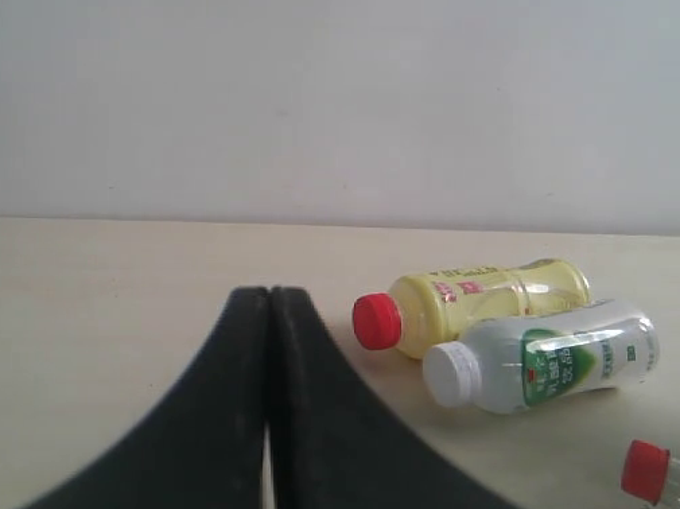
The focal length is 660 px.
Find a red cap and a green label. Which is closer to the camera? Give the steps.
Red cap: pixel (376, 318), depth ~ 49.1 cm
Green label: pixel (556, 364), depth ~ 44.6 cm
Comparison: 44.6 < 49.1
Answer: green label
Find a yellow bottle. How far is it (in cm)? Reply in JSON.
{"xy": [424, 311], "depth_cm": 48.9}
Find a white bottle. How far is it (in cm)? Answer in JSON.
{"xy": [508, 365], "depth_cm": 43.6}
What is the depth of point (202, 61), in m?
0.662
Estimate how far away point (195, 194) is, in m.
0.712
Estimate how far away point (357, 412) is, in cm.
7.7
